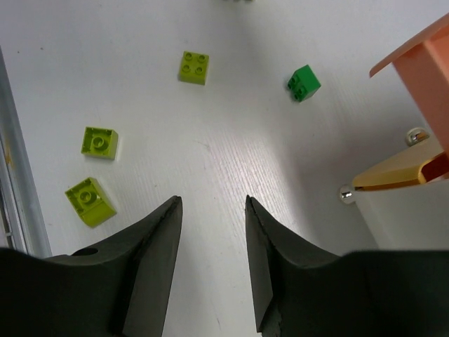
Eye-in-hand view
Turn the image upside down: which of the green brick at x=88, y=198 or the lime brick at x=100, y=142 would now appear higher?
the green brick
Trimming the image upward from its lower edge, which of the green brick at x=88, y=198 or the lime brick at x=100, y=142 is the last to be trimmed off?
the lime brick
